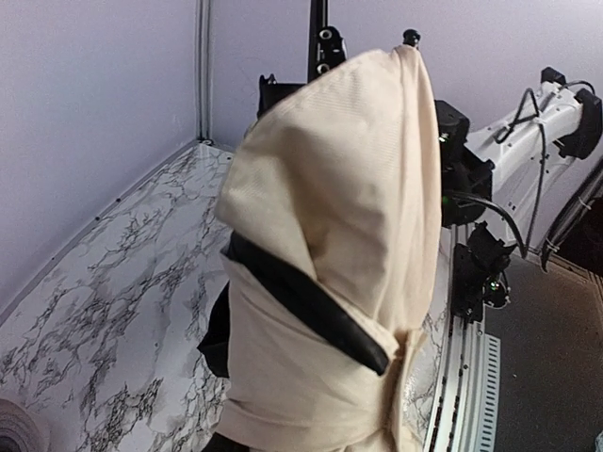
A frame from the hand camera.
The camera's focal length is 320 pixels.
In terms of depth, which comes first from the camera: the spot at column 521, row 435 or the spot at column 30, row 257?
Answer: spot at column 521, row 435
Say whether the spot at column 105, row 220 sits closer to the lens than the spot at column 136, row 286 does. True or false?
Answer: false
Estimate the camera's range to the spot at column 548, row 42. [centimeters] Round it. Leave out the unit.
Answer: 42
